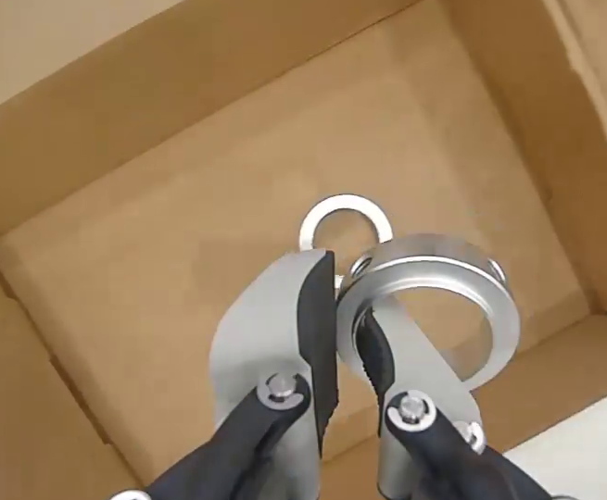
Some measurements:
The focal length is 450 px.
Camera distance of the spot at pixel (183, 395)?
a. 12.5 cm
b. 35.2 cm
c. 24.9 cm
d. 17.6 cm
c.
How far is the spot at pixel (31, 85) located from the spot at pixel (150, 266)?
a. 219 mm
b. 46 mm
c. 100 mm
c.
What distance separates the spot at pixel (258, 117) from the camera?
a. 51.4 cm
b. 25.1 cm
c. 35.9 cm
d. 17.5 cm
b.
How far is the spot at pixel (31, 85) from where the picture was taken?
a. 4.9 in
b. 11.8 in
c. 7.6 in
c.
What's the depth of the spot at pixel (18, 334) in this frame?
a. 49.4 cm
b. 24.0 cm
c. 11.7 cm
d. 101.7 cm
b.
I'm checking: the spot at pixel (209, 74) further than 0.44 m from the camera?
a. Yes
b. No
b.
